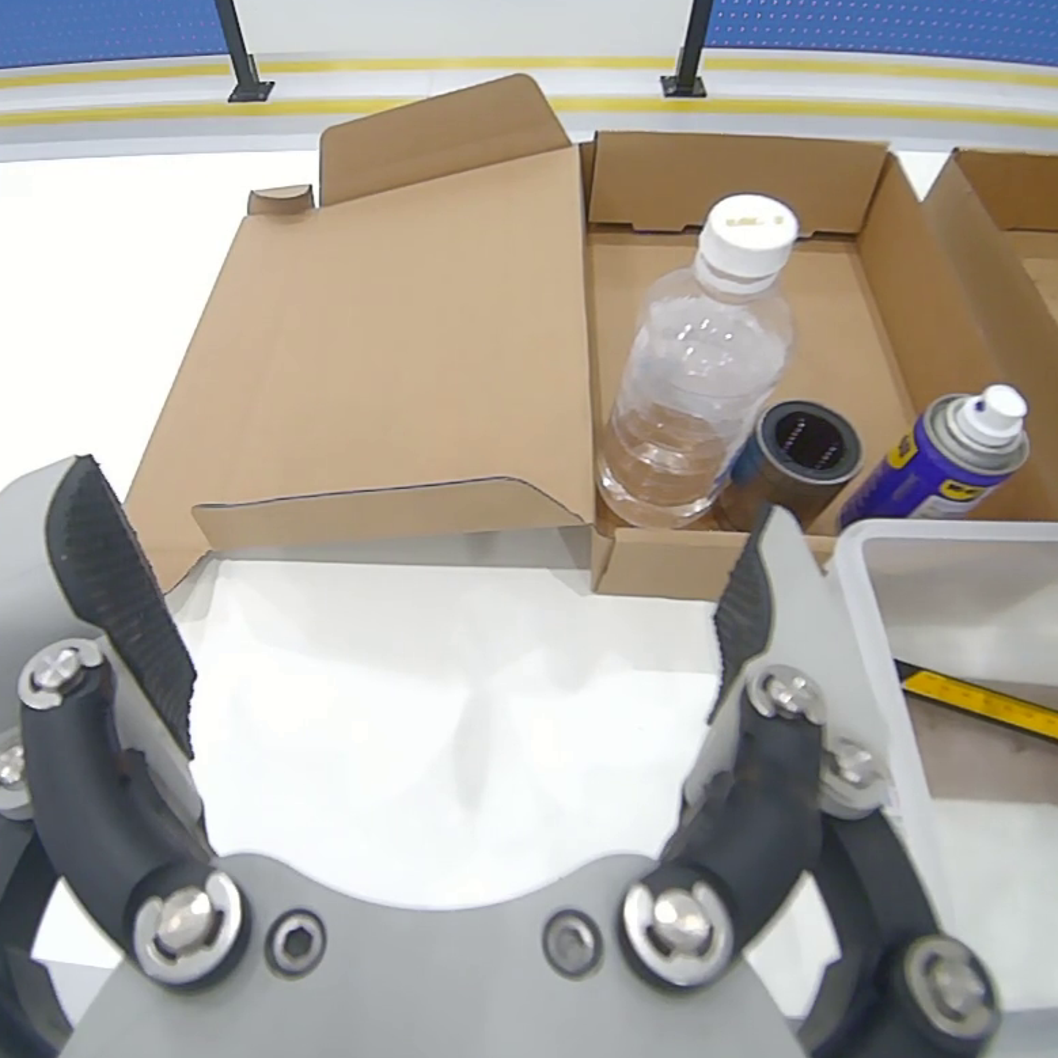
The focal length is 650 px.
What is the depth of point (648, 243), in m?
0.490
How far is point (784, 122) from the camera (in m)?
1.979
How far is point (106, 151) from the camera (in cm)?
208.6
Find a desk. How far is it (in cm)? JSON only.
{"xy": [450, 689], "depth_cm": 32.5}
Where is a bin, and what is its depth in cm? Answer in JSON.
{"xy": [988, 541], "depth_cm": 25.3}
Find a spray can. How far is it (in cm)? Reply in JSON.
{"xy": [937, 467], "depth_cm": 28.2}
